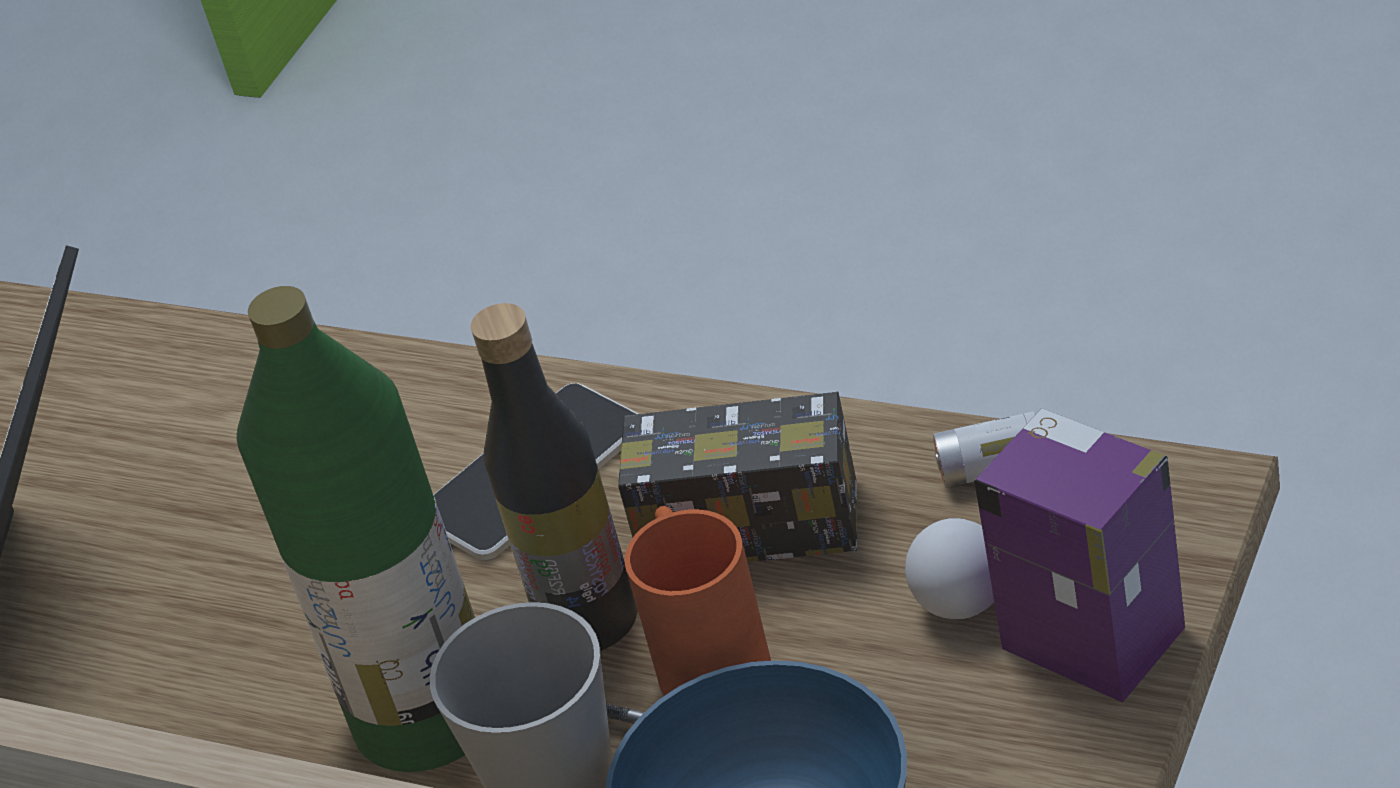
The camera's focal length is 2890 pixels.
[request] Estimate how far from the lens the surface at <899, 348> is.
[reply] That's 2.87m.
[request] Estimate how far from the lens the surface at <23, 666> is.
[reply] Approximately 1.75m.
[request] What distance separates the ball at <950, 569> from the mug at <700, 614>?
[reply] Estimated: 0.14m.
[request] Need depth of the ball at <950, 569> from the camera.
[reply] 1.60m or so.
[request] is the mug at <700, 614> closer than 1m to the camera
[reply] no
[request] Is the separation between the surface at <786, 630> and the camera under 4m?
[reply] yes
[request] Which has more distance from the camera: the surface at <1243, 620> or the bottle at <549, 484>?
[reply] The surface at <1243, 620> is farther.
